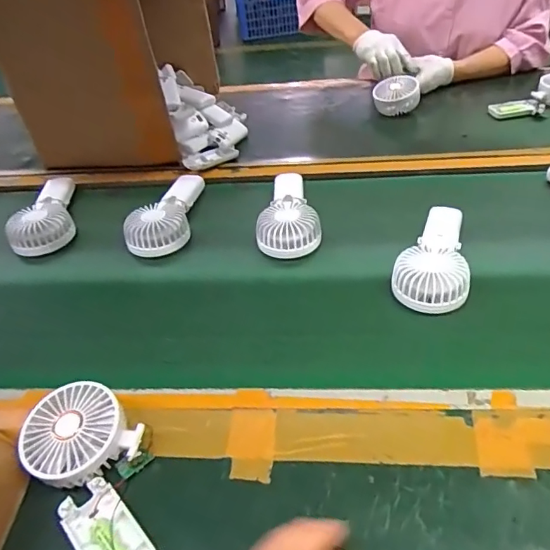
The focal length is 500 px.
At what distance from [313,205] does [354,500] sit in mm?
399

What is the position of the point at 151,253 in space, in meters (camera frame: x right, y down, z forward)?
(-0.165, -0.029, 0.674)

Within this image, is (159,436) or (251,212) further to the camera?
(251,212)

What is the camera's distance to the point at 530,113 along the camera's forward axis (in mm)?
861

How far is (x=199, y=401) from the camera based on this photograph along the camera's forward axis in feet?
1.69

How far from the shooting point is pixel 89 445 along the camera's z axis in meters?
0.47

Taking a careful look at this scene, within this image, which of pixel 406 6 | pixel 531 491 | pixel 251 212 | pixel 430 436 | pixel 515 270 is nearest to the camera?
pixel 531 491

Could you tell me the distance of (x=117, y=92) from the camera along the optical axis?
862 millimetres

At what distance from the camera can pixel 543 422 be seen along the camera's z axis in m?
0.45

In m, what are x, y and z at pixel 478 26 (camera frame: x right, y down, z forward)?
(0.426, -0.521, 0.996)

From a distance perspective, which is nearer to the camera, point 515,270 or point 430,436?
point 430,436

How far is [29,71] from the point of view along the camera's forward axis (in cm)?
80.1

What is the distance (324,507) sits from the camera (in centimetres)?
43.4

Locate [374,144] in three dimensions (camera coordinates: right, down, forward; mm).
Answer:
(189, -248, 923)

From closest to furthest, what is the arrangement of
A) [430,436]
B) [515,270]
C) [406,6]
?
[430,436]
[515,270]
[406,6]

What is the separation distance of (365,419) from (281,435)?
0.08 metres

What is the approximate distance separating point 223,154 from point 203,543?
61.6 cm

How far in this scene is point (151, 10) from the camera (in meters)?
0.94

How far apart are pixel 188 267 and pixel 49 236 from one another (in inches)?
8.34

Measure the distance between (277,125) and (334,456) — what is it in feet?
2.26

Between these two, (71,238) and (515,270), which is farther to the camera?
(71,238)

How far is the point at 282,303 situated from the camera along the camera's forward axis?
63.0 cm

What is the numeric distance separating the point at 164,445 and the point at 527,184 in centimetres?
60.8
